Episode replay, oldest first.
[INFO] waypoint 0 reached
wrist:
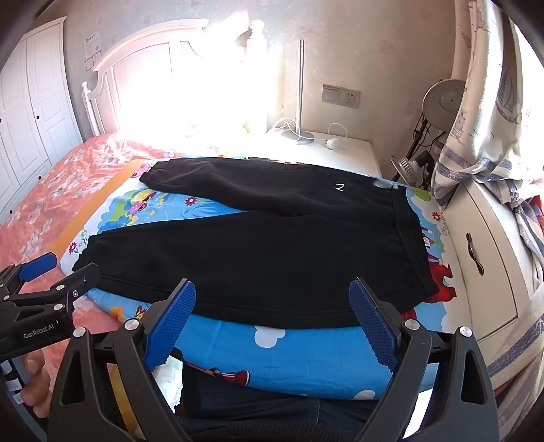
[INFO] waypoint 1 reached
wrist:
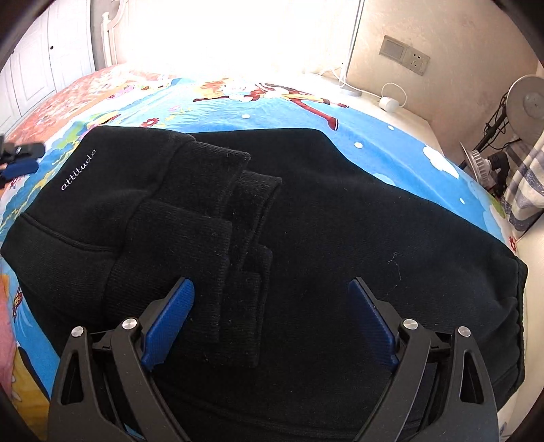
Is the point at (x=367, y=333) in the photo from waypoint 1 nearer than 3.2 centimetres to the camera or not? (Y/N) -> N
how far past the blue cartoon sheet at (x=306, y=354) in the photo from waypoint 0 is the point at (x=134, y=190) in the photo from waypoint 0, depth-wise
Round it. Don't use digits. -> thirty-five centimetres
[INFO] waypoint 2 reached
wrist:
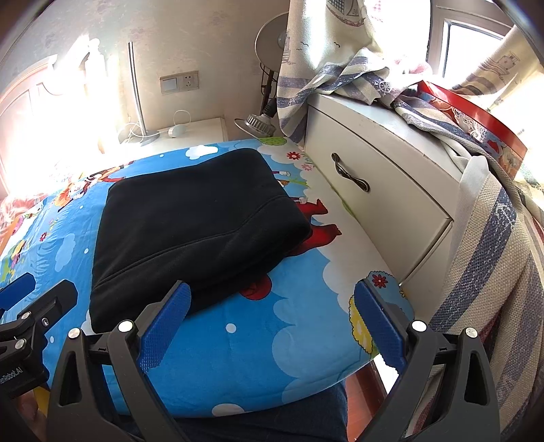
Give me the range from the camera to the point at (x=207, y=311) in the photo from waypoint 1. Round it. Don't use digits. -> ten centimetres
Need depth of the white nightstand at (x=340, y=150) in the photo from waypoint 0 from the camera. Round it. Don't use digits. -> eighty-two centimetres
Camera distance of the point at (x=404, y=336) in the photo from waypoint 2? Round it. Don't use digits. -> six centimetres
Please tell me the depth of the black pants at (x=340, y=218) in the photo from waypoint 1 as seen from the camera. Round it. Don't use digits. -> fifteen centimetres
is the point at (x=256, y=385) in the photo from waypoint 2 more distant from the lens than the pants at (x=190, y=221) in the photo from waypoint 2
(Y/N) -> N
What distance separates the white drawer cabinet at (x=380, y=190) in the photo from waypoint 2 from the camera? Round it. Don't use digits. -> twenty-nine centimetres
